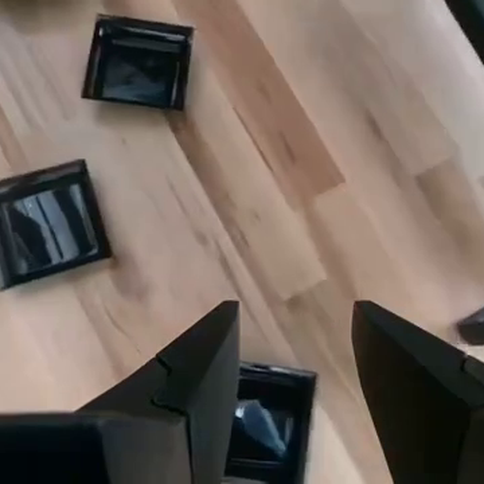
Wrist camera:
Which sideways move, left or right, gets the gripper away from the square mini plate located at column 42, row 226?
Right
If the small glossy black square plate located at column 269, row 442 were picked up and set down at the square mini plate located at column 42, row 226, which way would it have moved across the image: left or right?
Left
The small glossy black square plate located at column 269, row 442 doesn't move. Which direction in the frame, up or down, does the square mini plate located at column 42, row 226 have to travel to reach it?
Down
